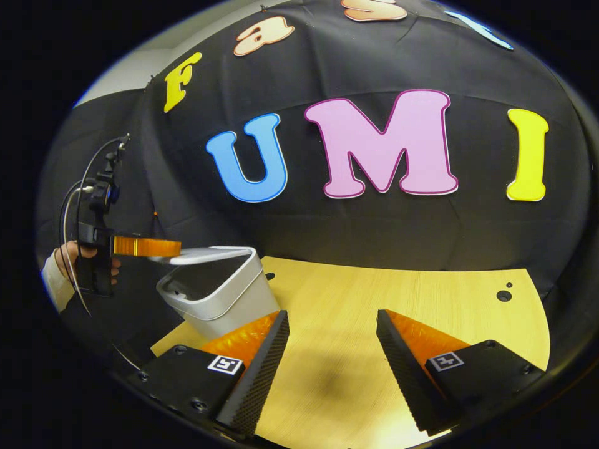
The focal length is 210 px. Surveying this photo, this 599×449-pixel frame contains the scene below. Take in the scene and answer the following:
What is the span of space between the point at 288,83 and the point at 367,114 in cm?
24.7

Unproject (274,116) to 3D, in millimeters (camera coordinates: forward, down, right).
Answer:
(506, -358, -84)

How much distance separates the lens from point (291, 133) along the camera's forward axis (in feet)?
1.70

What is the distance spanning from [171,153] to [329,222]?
33.94 inches

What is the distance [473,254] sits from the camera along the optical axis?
45.6 centimetres

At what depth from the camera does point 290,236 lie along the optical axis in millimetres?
783

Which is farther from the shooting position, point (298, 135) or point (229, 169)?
point (229, 169)

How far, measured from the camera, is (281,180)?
0.63 metres

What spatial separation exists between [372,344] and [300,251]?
1.644ft

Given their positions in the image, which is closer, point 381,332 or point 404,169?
point 381,332

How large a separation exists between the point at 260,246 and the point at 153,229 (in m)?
0.59

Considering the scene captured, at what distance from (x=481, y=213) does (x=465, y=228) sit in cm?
7.3

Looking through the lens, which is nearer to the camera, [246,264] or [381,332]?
[381,332]

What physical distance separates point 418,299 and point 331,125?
0.62m

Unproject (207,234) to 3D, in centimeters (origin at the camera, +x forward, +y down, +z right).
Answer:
(94.6, 5.6, -47.2)

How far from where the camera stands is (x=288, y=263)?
886 millimetres

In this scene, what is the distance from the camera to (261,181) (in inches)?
26.32

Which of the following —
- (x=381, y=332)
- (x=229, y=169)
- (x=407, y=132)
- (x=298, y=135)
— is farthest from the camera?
(x=229, y=169)

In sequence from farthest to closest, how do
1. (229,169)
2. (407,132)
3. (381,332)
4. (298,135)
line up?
1. (229,169)
2. (298,135)
3. (407,132)
4. (381,332)

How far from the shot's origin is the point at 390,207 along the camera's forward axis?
519 mm

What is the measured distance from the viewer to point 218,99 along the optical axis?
0.54m

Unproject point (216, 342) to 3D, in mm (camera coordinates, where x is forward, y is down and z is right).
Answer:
(91, 77, -52)

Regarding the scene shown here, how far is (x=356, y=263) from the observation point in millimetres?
714
